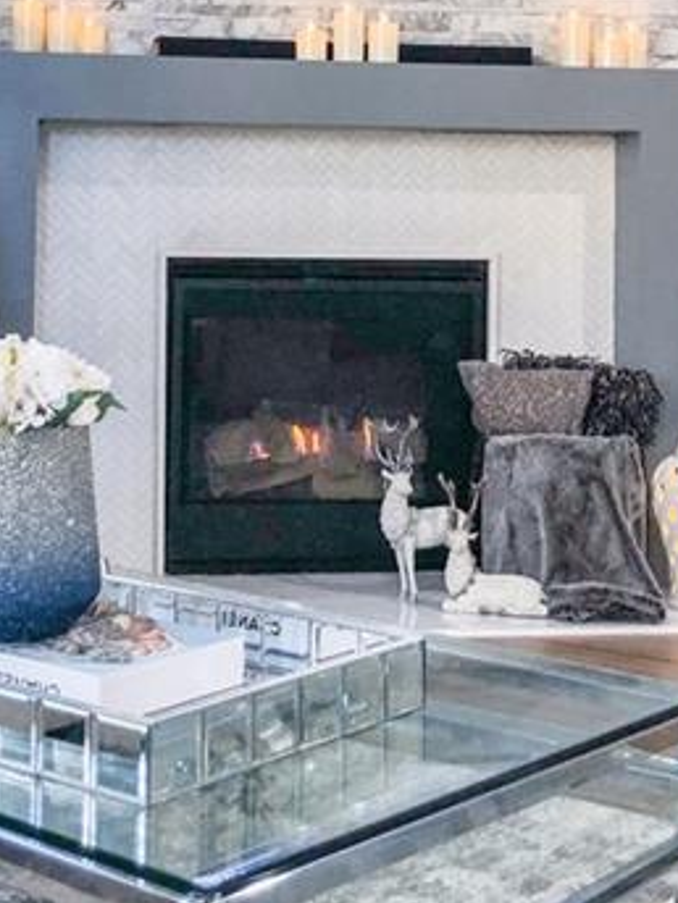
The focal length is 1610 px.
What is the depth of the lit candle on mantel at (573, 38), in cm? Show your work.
Edge pixels: (575, 8), (575, 68)
Physical size ~ 15.9 cm
Size in pixels = 68 - 8 = 60 px
Distance from the camera = focal length * physical size / size in pixels = 1610 * 15.9 / 60 = 426.6 cm
